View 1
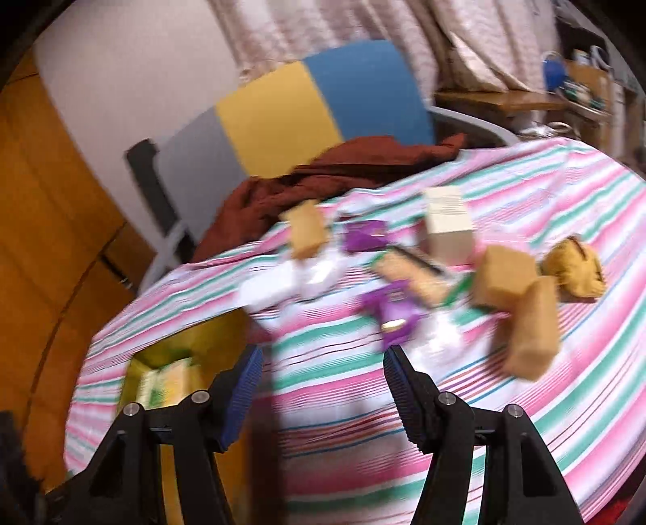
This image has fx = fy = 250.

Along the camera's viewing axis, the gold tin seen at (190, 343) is 294 mm out.
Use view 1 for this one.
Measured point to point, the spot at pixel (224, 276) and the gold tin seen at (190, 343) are 156 mm apart.
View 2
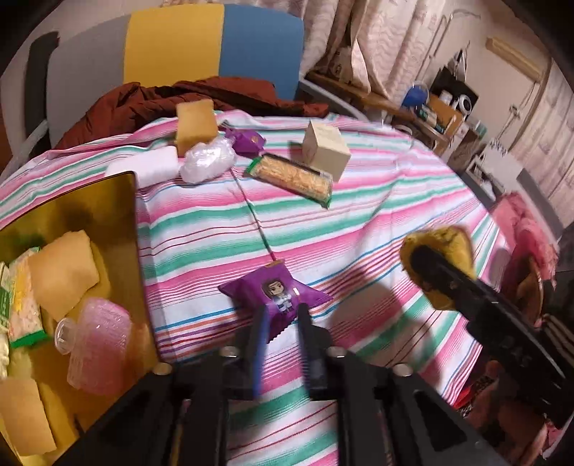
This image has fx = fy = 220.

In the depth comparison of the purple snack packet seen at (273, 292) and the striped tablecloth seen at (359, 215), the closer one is the purple snack packet.
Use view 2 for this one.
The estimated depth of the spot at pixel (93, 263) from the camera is 132 mm.
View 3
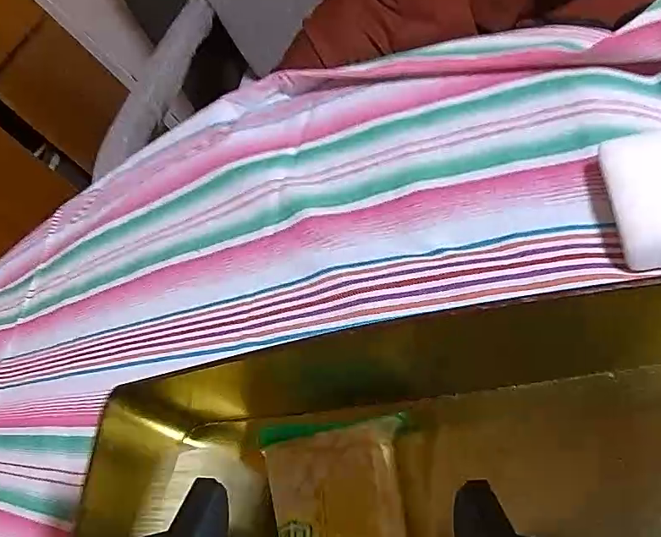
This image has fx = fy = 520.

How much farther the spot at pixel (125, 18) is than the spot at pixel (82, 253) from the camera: 691 mm.
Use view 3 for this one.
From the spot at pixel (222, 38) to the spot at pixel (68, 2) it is 555 mm.
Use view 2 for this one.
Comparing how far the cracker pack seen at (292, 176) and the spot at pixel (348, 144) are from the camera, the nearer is the cracker pack seen at (292, 176).
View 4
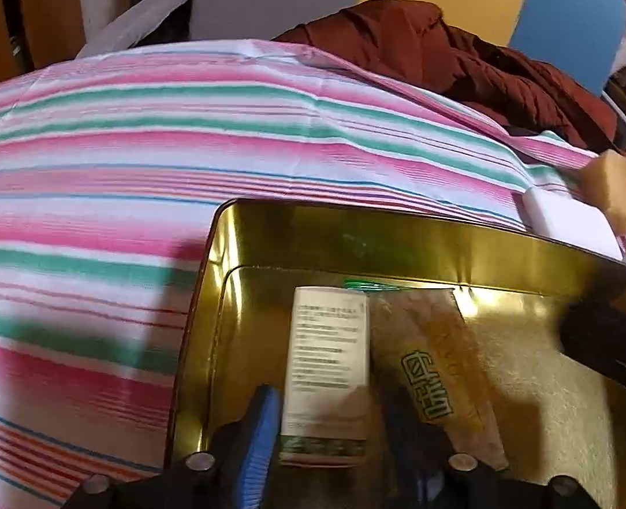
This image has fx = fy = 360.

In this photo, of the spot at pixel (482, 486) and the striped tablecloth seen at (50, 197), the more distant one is the striped tablecloth seen at (50, 197).
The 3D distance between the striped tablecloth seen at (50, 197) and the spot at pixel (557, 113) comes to 611 mm.
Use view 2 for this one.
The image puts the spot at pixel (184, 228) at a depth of 186 mm.
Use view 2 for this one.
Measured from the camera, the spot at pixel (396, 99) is 1213 mm away.
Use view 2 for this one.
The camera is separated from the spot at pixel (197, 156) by 202 mm.
